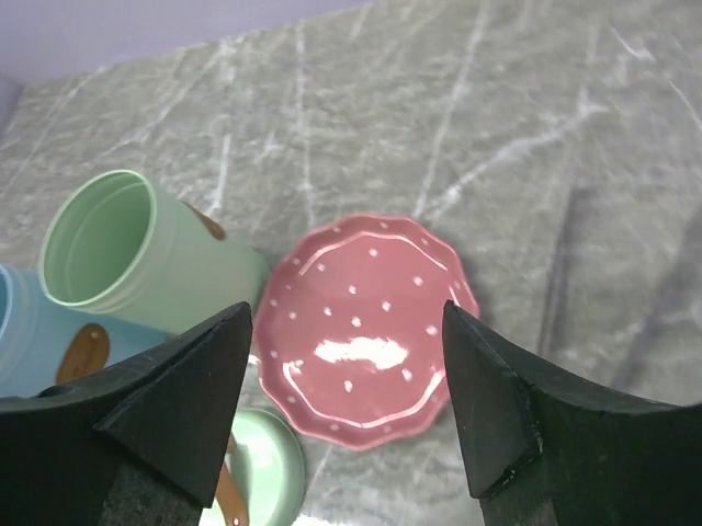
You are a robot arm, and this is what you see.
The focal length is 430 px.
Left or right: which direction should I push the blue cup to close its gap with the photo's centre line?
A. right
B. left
A. right

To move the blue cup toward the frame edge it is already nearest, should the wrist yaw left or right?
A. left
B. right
B. right

